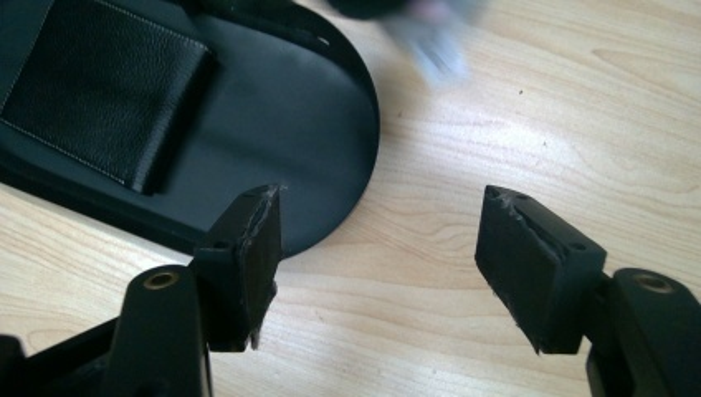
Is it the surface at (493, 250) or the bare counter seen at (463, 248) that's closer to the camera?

The surface at (493, 250)

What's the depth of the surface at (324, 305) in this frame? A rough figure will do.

22 cm

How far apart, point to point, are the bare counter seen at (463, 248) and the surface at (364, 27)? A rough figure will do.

15 cm

